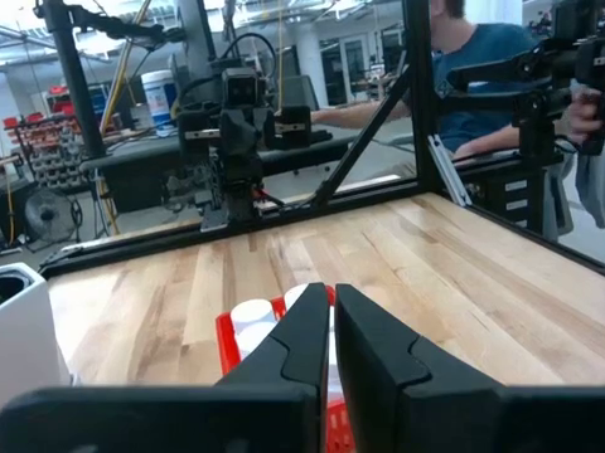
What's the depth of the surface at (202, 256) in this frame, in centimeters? The surface at (202, 256) sits about 55.1 centimeters away.
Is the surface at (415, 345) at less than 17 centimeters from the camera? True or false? true
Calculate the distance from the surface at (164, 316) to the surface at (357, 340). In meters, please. Somewhere around 0.393 meters.
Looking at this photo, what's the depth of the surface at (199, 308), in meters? The surface at (199, 308) sits about 0.432 meters away.
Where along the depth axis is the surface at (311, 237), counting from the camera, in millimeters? Around 544 millimeters.
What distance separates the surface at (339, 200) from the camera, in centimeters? It's about 63.3 centimeters away.
